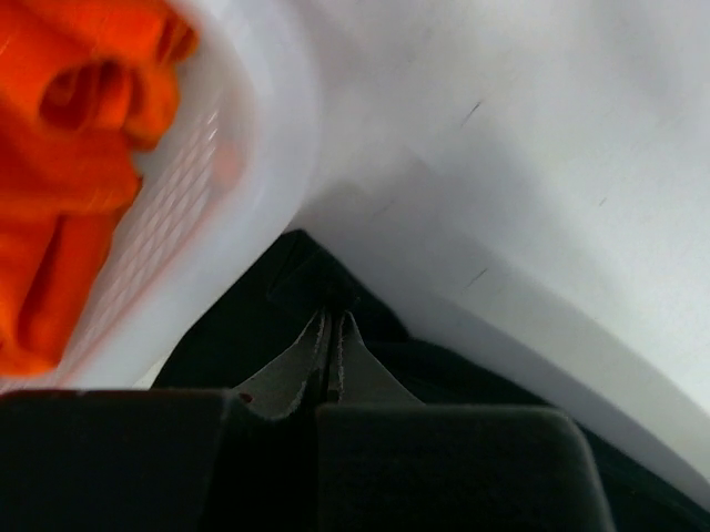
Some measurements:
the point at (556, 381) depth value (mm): 274
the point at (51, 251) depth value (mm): 142
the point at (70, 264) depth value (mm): 145
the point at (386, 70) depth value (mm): 175
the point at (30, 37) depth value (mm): 114
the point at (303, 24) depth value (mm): 166
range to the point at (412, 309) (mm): 242
